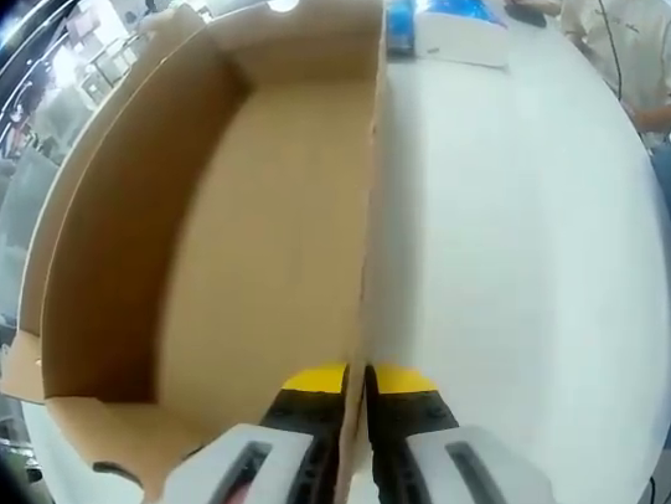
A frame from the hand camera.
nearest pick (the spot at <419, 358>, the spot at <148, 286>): The spot at <419, 358>.
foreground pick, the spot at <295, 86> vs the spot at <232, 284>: The spot at <232, 284>.
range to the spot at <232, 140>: 191 millimeters.
